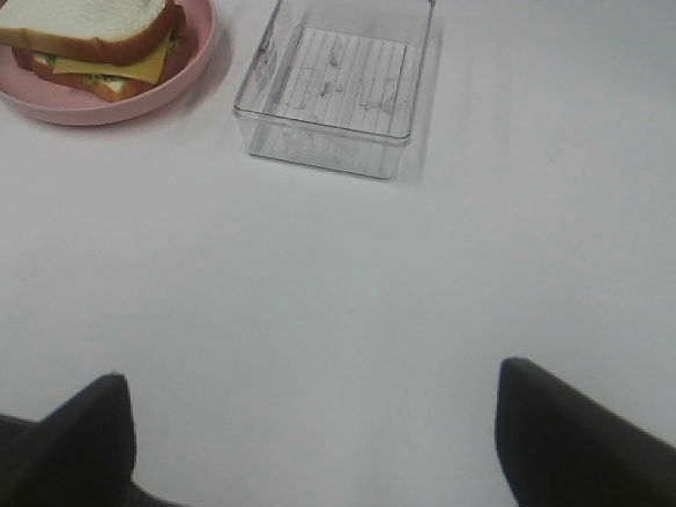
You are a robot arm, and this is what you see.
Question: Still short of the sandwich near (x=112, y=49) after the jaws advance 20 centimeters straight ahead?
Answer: yep

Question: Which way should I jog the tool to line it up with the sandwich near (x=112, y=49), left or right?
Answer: left

